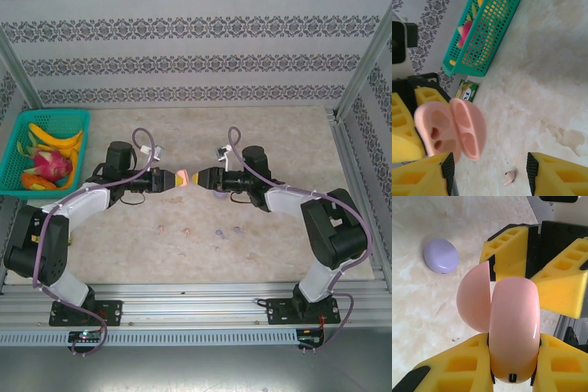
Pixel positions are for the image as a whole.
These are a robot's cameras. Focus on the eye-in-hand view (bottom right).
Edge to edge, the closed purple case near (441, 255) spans 4.8 cm.
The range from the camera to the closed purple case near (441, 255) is 25.5 cm.
